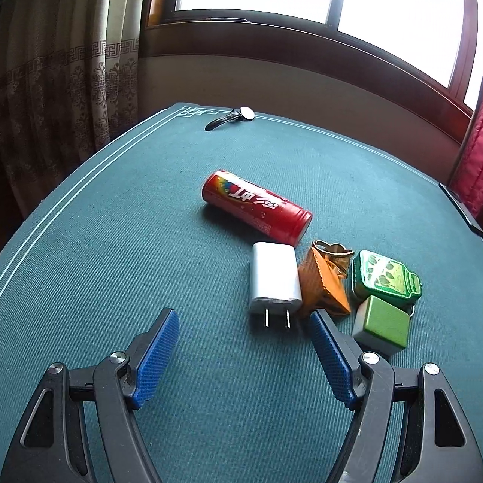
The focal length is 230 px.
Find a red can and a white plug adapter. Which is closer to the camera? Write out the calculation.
Red can: pixel (257, 207), depth ≈ 17.2 cm
White plug adapter: pixel (274, 280), depth ≈ 13.4 cm
Comparison: 13.4 < 17.2
Answer: white plug adapter
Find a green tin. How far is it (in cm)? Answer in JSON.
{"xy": [386, 274], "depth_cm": 15.1}
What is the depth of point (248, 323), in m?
0.14
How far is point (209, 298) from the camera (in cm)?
14.5
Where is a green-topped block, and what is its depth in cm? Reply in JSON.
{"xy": [382, 326], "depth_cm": 12.3}
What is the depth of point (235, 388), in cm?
11.1
